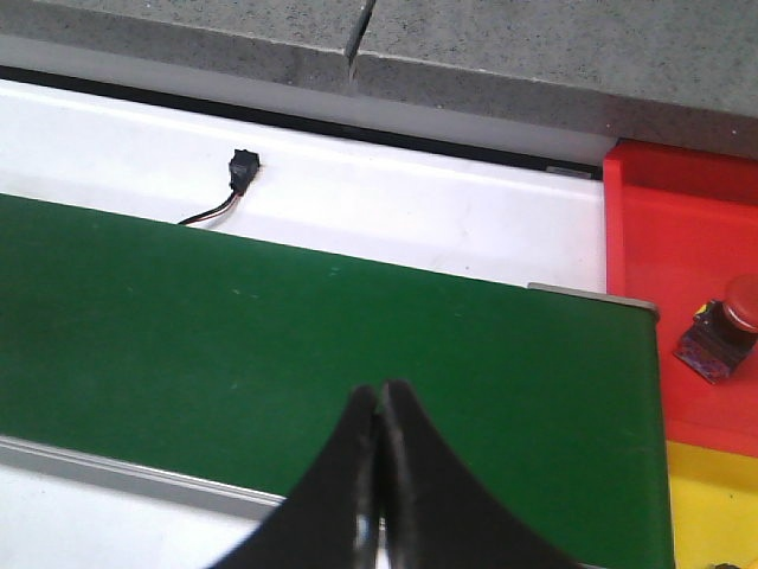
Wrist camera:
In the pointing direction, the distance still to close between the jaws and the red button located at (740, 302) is 22.1 cm.
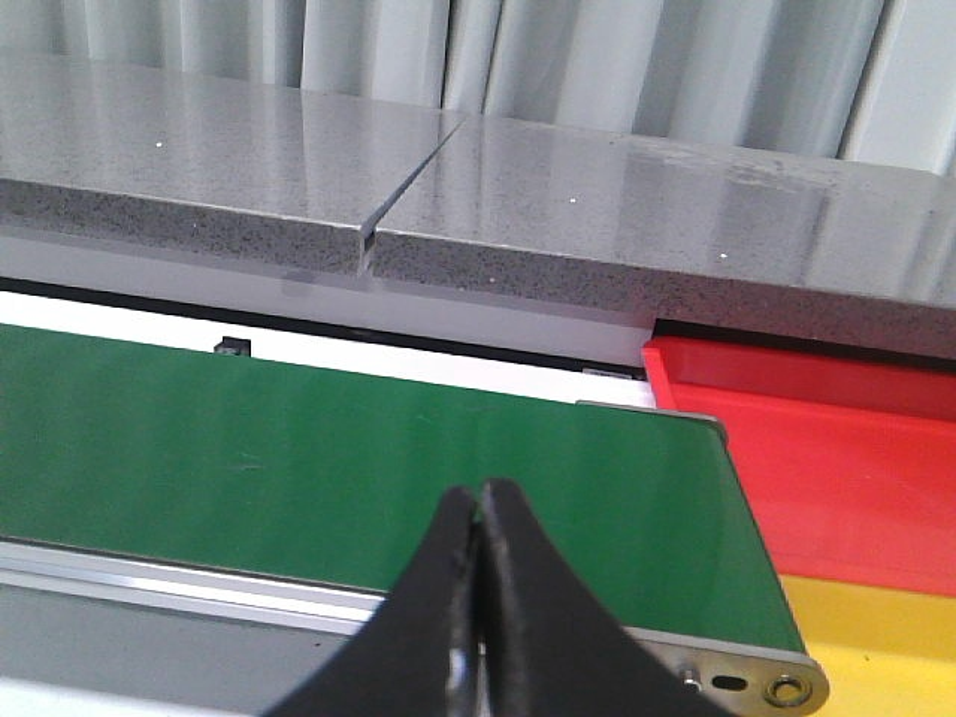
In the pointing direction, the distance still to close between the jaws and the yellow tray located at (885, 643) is 17.7 cm.
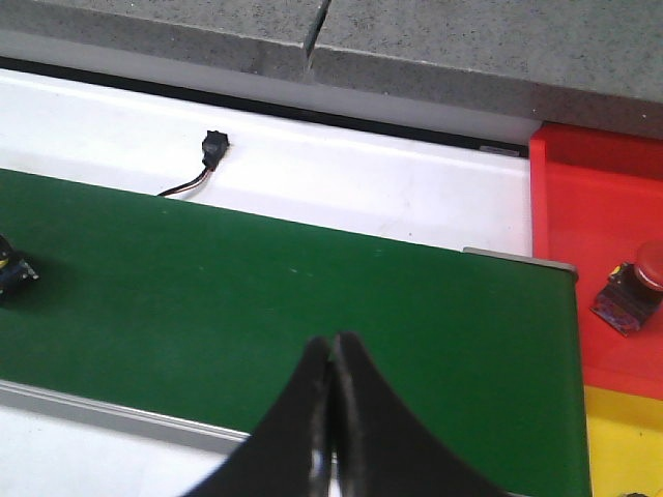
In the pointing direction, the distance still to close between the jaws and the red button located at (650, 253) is 22.8 cm.
